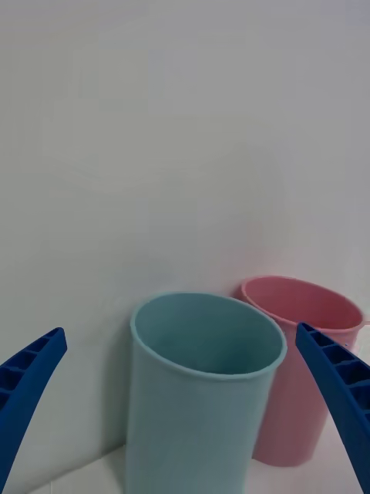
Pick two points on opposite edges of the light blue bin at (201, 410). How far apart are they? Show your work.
Physical size ≈ 13.8 cm
Edges: (130, 392), (267, 397)
Size in the image = √((267 − 130)² + (397 − 392)²) = 137 px
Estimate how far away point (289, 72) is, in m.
0.406
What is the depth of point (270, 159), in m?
0.430
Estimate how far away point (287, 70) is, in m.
0.403
